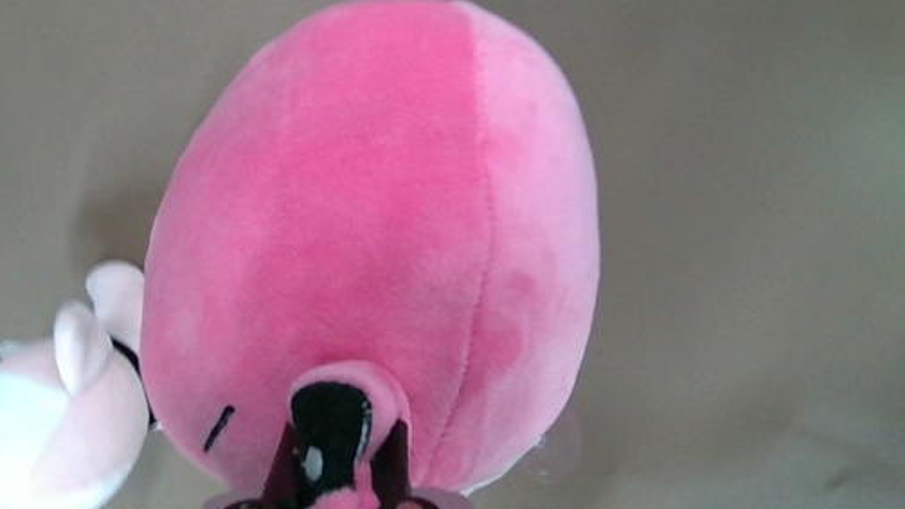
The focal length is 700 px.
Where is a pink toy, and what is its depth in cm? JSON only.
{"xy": [373, 256], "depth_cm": 18.3}
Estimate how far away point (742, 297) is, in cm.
52.8
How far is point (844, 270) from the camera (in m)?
0.52
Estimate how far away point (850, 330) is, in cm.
54.2
